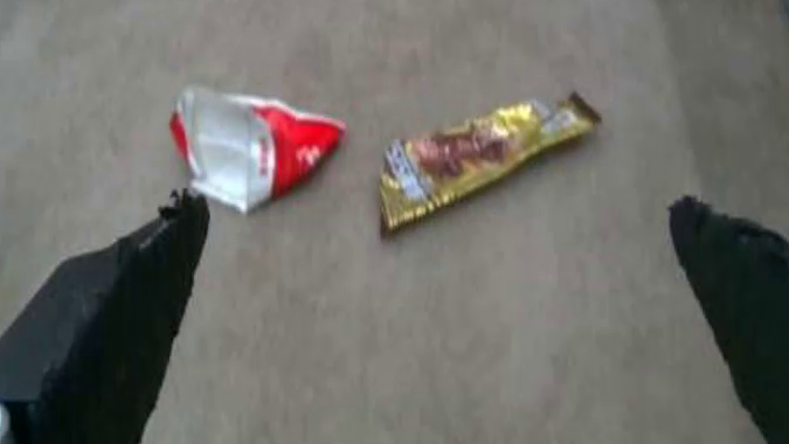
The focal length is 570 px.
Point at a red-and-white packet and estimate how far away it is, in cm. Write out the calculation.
Location: (248, 147)
Edges: (169, 125), (310, 173)
Apparent size = √((310 - 169)² + (173 - 125)²) = 149 px
True size ≈ 14.1 cm
Depth = focal length × true size / apparent size = 570 × 14.1 / 149 = 53.9 cm
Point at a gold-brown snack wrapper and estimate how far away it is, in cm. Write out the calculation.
Location: (435, 171)
Edges: (380, 193), (581, 99)
Apparent size = √((581 - 380)² + (193 - 99)²) = 222 px
True size ≈ 19.3 cm
Depth = focal length × true size / apparent size = 570 × 19.3 / 222 = 49.6 cm
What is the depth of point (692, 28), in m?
0.561
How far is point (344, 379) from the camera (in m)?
0.423
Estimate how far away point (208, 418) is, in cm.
42.2
